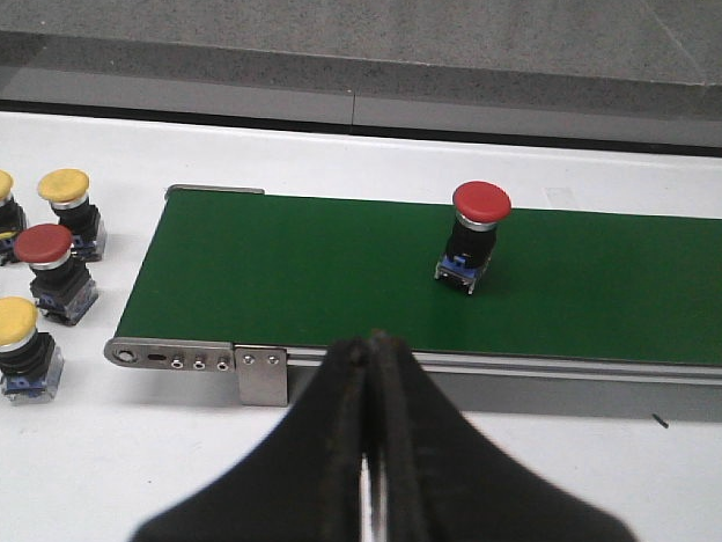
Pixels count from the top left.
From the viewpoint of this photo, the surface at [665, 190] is 622 mm away.
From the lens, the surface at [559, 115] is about 629 mm away.
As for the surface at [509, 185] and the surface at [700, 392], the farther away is the surface at [509, 185].
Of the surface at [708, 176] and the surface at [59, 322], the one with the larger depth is the surface at [708, 176].
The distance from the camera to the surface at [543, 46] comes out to 630 mm.
